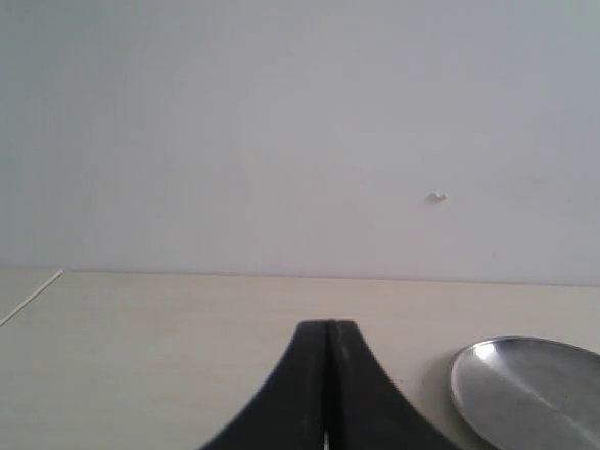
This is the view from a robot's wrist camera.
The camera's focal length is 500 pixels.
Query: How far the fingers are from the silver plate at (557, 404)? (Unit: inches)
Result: Distance is 16.6 inches.
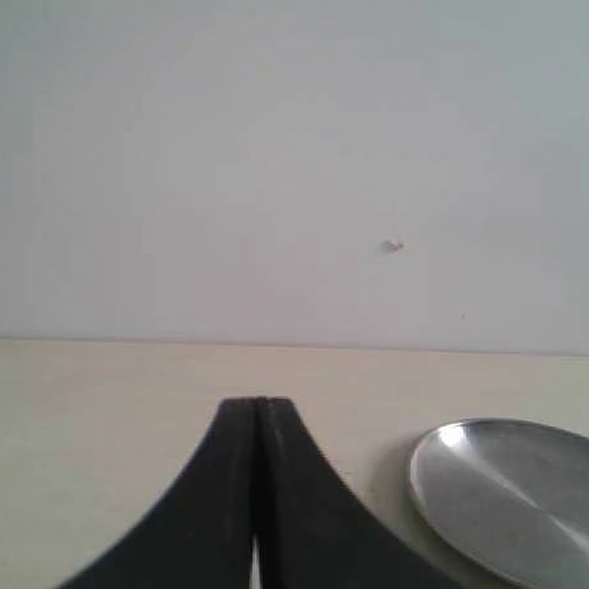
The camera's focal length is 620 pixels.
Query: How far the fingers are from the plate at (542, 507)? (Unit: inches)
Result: Distance is 16.5 inches.
